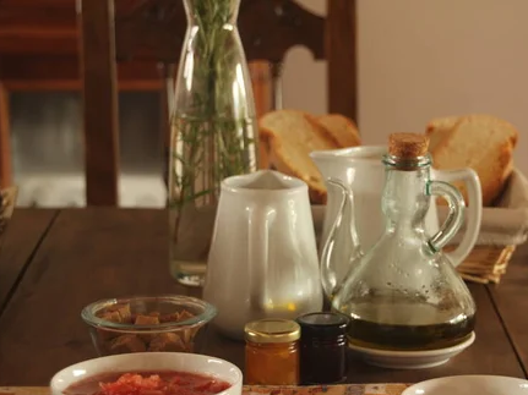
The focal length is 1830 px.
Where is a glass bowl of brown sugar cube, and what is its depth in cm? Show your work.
Position in the image: (147, 324)
Edges: (90, 327), (216, 314)
Apparent size = √((216 - 90)² + (327 - 314)²) = 127 px
True size ≈ 10.4 cm
Depth = focal length × true size / apparent size = 1830 × 10.4 / 127 = 149.9 cm
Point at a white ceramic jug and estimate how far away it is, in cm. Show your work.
Position in the image: (262, 252)
Edges: (240, 339), (270, 170)
Apparent size = √((270 - 240)² + (339 - 170)²) = 172 px
True size ≈ 15.1 cm
Depth = focal length × true size / apparent size = 1830 × 15.1 / 172 = 160.7 cm
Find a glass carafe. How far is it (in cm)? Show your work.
Position in the image: (412, 261)
Edges: (397, 349), (426, 138)
Apparent size = √((426 - 397)² + (349 - 138)²) = 213 px
True size ≈ 18.0 cm
Depth = focal length × true size / apparent size = 1830 × 18.0 / 213 = 154.6 cm
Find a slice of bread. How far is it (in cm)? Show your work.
Position in the image: (297, 147)
Edges: (276, 110), (326, 201)
Apparent size = √((326 - 276)² + (201 - 110)²) = 104 px
True size ≈ 11.6 cm
Depth = focal length × true size / apparent size = 1830 × 11.6 / 104 = 204.1 cm
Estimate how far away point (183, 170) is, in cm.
174.7
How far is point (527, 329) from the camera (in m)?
1.67
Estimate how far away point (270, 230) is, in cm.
159.7
